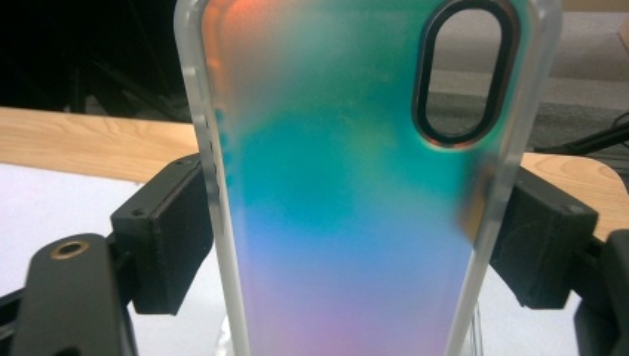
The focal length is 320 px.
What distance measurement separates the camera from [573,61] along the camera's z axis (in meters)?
1.353

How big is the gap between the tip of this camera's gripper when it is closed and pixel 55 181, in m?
0.323

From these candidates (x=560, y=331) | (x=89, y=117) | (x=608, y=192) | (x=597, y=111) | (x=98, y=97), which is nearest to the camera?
(x=560, y=331)

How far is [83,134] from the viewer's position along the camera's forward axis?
386 millimetres

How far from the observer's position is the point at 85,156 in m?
0.359

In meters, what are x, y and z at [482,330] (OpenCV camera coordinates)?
(0.101, 0.092, 0.192)

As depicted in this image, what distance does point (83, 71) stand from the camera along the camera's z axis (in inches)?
50.19

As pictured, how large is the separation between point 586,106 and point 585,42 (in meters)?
0.367

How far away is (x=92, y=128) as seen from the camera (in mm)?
393

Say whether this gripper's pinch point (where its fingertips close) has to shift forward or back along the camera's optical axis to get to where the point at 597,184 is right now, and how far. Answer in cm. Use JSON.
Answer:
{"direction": "forward", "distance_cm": 15.1}

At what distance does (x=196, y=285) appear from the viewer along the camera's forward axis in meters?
0.224

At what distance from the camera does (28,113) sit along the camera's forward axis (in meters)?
0.430

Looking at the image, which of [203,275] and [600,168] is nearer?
[203,275]

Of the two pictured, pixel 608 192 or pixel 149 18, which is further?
pixel 149 18

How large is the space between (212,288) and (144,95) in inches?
55.62

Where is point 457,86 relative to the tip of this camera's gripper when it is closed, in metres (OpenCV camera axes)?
(0.650, -0.424, 1.361)

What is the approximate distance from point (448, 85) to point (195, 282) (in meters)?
1.537

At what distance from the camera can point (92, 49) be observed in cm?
125.0

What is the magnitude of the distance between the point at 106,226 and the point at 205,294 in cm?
11.6

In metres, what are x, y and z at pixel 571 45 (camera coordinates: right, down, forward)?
(1.131, -0.581, 1.404)

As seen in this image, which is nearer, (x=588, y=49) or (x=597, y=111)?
(x=597, y=111)

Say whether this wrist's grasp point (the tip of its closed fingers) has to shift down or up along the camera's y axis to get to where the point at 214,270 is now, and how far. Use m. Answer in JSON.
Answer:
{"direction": "down", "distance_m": 0.060}

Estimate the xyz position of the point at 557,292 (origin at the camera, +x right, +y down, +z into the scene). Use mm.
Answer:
(58, 28, 77)

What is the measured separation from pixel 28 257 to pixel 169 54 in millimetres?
1306

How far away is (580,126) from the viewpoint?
3.906 feet

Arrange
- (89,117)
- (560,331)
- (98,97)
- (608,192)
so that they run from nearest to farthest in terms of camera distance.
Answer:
1. (560,331)
2. (608,192)
3. (89,117)
4. (98,97)

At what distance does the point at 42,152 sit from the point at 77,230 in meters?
0.176
